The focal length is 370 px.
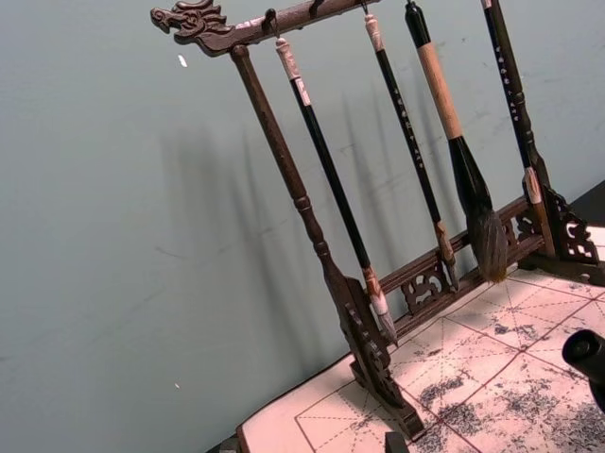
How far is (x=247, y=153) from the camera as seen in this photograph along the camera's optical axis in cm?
43.4

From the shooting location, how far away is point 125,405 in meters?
0.407

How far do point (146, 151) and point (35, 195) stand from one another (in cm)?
11.3

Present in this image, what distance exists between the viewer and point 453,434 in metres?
0.326

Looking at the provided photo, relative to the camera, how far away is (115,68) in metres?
0.380

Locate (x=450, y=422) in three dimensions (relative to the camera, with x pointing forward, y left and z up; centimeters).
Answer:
(33.8, -13.4, -18.5)

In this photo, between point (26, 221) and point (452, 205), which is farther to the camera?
point (452, 205)

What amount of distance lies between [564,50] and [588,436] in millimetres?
560

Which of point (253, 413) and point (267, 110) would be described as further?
point (253, 413)

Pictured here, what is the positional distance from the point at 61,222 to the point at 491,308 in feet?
1.612

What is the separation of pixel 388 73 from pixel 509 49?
13.5cm

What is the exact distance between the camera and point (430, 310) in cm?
39.9

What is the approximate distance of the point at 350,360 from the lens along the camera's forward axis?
47.4cm

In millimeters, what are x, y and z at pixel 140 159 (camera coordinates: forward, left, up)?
(394, 174, 66)

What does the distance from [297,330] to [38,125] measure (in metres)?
0.362

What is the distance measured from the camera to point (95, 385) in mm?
395

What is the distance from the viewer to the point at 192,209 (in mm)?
418

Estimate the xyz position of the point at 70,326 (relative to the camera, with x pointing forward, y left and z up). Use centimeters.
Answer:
(38.2, 24.2, -10.9)

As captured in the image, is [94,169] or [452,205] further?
[452,205]

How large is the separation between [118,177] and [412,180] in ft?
1.201

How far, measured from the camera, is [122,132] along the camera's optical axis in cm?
38.7
